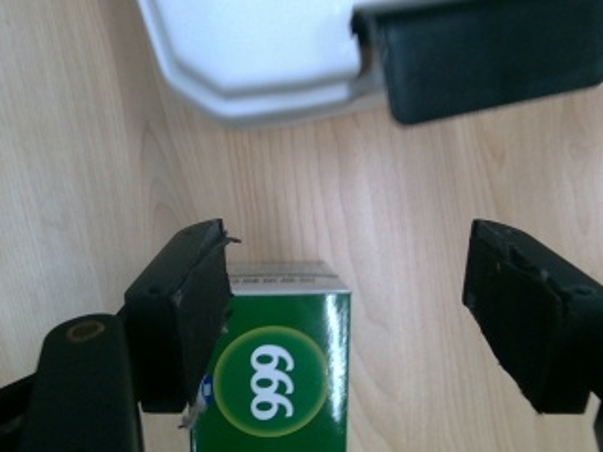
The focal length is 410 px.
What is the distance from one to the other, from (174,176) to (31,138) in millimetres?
84

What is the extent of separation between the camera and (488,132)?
0.27m

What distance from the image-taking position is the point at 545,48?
0.341ft

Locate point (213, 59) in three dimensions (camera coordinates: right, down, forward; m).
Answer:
(-0.022, -0.043, 0.106)

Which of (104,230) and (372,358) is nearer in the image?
(104,230)

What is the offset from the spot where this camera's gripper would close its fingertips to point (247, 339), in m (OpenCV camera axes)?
(-0.037, 0.045, 0.075)

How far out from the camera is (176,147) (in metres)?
0.25

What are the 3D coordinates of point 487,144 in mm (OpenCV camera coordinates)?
(124, -55, 269)

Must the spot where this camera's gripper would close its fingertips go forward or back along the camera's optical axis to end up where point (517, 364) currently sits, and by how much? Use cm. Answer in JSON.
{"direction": "back", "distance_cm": 3.4}

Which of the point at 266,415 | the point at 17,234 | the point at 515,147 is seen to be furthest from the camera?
the point at 515,147

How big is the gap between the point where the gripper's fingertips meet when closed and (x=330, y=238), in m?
0.15

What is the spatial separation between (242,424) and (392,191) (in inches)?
6.40

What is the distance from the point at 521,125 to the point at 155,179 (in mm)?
240

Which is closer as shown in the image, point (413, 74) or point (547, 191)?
point (413, 74)

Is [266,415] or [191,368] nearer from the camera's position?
[191,368]

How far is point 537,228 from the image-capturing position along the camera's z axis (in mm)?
278

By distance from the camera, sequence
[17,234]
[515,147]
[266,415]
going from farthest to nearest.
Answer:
[515,147], [17,234], [266,415]

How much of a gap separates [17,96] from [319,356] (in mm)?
224

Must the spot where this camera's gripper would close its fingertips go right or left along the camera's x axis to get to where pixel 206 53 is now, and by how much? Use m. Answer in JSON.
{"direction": "left", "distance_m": 0.037}

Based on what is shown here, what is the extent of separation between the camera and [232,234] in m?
0.26

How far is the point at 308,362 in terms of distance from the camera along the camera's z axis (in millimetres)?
191

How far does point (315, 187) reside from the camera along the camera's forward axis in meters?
0.26

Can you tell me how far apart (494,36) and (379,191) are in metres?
0.17

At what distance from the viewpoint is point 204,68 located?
10.7 cm

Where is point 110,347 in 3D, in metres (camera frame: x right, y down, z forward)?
(-0.029, 0.019, 0.063)

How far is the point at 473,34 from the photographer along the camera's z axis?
0.10 meters

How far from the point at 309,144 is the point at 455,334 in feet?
0.53
